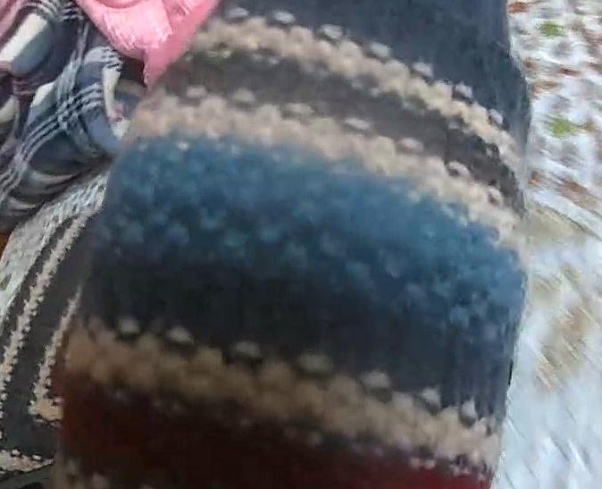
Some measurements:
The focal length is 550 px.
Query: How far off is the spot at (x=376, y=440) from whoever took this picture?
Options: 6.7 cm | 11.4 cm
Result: 6.7 cm
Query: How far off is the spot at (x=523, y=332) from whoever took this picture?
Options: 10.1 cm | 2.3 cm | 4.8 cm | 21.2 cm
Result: 21.2 cm
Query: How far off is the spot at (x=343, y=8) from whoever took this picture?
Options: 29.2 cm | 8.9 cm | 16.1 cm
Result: 8.9 cm
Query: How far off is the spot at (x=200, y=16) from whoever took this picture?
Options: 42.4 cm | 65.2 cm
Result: 42.4 cm
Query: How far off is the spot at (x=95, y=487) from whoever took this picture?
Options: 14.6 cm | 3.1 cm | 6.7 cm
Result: 6.7 cm
